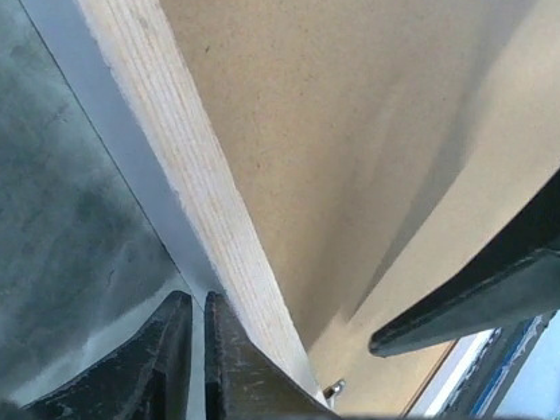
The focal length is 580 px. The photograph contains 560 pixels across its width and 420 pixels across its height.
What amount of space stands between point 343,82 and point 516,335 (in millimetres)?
372

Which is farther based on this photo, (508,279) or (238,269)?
(508,279)

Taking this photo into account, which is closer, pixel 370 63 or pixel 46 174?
pixel 46 174

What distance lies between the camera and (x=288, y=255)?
180 millimetres

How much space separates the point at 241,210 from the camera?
0.14m

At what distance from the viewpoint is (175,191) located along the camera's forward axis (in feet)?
0.40

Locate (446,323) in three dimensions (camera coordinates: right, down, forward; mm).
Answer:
(56, 39, 202)

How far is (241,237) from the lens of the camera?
14.2 centimetres

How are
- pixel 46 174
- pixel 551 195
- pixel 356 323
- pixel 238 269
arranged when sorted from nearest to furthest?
1. pixel 46 174
2. pixel 238 269
3. pixel 551 195
4. pixel 356 323

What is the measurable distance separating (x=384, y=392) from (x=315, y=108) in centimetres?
16.6

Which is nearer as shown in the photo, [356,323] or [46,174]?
[46,174]

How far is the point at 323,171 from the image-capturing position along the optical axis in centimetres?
17.9

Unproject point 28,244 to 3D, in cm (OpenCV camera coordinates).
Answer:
(-5.4, 0.7, 11.9)

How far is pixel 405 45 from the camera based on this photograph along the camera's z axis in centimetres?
19.2

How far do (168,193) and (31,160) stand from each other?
2.9 cm

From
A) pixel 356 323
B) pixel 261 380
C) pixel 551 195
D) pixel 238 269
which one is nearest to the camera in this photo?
pixel 261 380

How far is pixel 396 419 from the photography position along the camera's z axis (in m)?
0.03

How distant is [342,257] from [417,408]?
154mm

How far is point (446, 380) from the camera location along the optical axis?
32.3cm

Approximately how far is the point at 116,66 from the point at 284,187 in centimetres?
7.4

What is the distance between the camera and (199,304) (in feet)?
0.52

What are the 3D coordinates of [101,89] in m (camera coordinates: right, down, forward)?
(-0.034, -0.023, 0.108)

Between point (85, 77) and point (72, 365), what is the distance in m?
0.07
